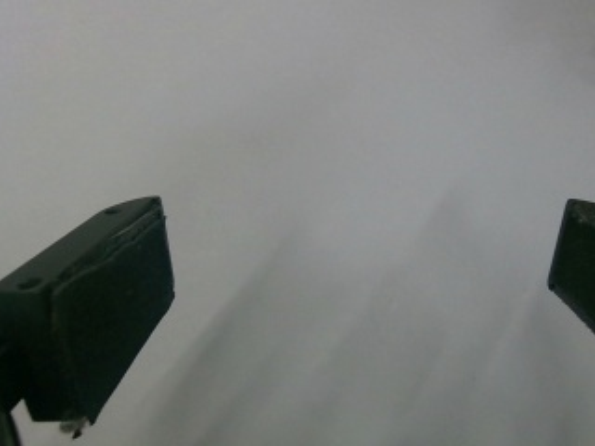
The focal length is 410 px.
Query: Give me the range from the camera to the surface at (443, 415). (in cm) Leave out the unit.
Result: 11.1
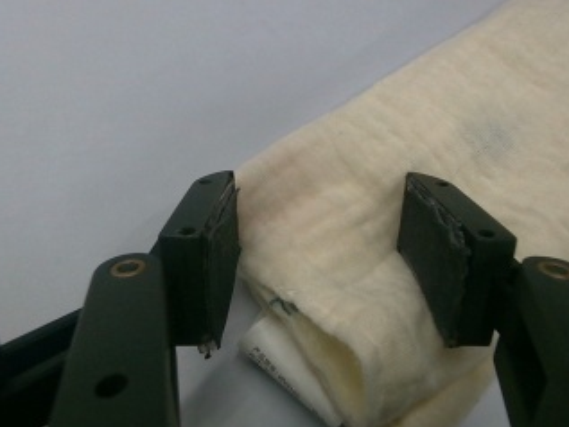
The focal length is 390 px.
Query: Give me the range from the camera to the surface at (451, 350). (in cm) Leave out the unit.
Result: 8.6
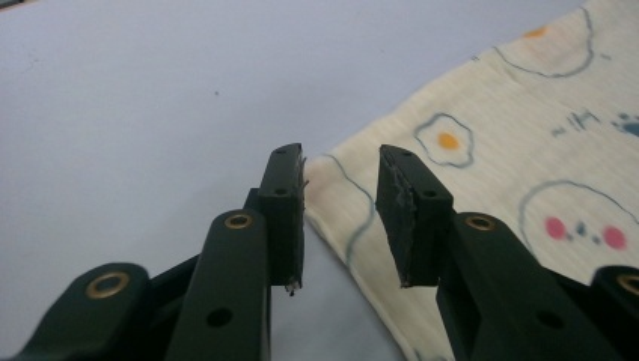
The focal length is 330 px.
Query: Give me the range from the camera to the surface at (216, 230). (in cm) Leave out the unit.
Result: 7.2
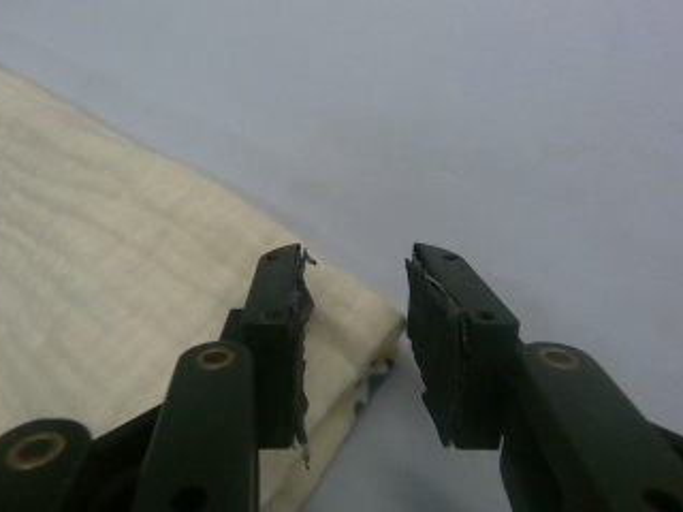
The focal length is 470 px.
Query: Give me the range from the camera to the surface at (400, 274). (in cm) Leave out the unit.
Result: 13.5
